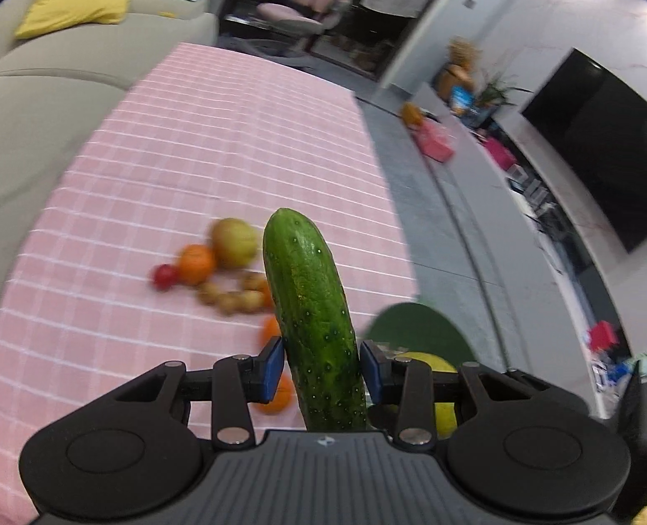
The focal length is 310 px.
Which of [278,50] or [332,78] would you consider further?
[332,78]

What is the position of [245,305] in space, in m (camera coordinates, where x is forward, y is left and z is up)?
(0.342, 0.089, -0.049)

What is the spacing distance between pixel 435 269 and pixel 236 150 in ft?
3.370

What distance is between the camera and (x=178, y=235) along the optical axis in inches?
14.57

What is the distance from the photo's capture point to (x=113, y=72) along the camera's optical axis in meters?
0.523

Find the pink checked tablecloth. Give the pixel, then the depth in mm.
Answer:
[199,151], 476 mm

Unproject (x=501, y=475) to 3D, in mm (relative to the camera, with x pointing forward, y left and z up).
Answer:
(41, -34, -40)

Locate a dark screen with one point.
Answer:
(593, 143)

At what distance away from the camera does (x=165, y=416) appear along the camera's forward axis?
0.061 m

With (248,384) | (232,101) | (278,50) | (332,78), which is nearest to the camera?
(248,384)

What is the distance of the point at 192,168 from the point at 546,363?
1.573 meters

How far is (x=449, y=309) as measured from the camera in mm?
1179

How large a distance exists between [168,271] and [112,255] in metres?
0.084

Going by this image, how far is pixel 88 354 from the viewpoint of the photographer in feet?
0.787

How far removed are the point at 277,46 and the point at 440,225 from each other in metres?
1.843

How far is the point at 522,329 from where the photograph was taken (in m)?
1.312

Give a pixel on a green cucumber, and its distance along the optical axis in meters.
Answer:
(312,302), 0.133 meters

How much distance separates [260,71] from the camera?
0.779 metres

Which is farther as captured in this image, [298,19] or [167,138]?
[298,19]

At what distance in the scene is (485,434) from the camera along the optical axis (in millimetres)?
54
